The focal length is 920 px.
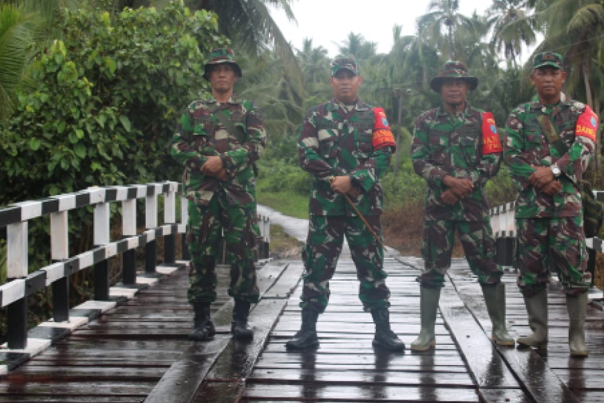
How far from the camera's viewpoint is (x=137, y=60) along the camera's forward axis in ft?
37.0

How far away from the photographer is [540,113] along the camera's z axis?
18.1 feet

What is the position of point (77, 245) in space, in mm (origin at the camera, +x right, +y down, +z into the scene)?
(-2713, 527, 11268)

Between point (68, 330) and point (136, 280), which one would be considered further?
point (136, 280)

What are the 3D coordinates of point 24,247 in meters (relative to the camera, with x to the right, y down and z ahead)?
(-1.63, 0.27, 5.48)

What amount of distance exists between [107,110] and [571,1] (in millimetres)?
25904

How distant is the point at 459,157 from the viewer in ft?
18.5

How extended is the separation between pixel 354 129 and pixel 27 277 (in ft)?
6.97

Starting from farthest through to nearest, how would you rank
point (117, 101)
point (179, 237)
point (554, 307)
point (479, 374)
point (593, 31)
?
1. point (593, 31)
2. point (179, 237)
3. point (117, 101)
4. point (554, 307)
5. point (479, 374)

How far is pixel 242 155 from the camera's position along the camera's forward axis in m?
5.74

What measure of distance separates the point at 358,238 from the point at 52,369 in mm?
1921

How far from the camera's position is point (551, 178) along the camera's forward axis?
5.32 metres

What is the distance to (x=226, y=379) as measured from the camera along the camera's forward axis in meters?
4.77

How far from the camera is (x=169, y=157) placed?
11.8 m

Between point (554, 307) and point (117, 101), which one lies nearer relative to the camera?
point (554, 307)

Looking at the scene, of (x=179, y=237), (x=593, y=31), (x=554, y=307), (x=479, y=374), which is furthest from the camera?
(x=593, y=31)

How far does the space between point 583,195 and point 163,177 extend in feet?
23.4

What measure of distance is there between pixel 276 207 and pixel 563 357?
42.2 meters

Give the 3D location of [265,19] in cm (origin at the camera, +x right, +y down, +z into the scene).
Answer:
(-98, -487, 2457)

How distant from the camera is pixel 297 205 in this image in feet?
156

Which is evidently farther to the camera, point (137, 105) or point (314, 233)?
point (137, 105)

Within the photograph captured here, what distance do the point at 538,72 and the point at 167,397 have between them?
2.91 metres

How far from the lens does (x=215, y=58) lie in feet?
19.2
